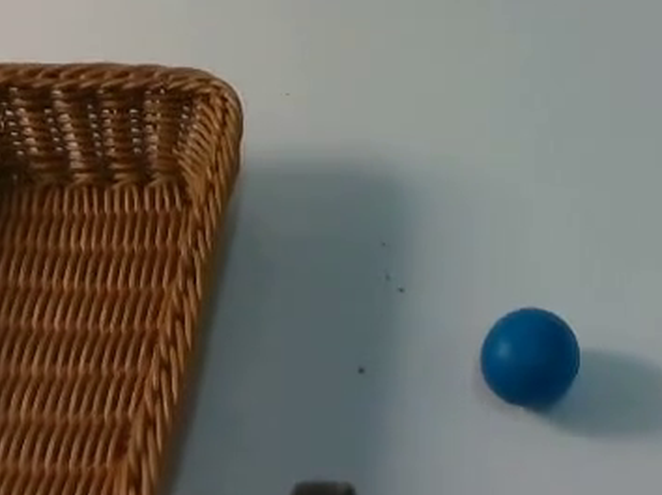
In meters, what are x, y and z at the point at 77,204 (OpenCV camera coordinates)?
(-0.131, -0.022, 0.604)

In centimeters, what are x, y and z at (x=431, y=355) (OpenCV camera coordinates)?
(4.7, 5.1, 52.7)

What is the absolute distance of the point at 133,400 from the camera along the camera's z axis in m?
0.522

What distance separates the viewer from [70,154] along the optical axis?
606mm

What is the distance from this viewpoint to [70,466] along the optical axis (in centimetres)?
50.4

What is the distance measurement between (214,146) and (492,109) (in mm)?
169

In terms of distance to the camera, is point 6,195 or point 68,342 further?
point 6,195

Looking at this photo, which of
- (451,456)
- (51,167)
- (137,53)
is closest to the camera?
(451,456)

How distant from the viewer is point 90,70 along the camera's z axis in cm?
58.4

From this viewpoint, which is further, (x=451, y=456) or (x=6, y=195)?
(x=6, y=195)

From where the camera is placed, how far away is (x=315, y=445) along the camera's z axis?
0.505m

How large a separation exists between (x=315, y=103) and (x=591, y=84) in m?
0.156

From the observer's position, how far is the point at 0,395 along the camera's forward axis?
53.3 cm

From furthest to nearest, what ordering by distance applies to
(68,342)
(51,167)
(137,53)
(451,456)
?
(137,53), (51,167), (68,342), (451,456)

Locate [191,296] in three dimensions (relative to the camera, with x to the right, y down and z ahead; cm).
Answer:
(-6.0, 2.1, 49.3)

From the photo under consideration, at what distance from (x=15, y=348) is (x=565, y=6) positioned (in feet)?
1.211

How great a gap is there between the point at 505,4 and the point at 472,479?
0.320 meters

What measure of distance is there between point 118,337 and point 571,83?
11.21 inches

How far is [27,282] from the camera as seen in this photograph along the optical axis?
0.573 m

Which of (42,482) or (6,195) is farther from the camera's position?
(6,195)

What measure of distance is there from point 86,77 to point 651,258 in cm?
29.4

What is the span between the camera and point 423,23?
68.1cm

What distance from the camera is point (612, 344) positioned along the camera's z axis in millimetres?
519
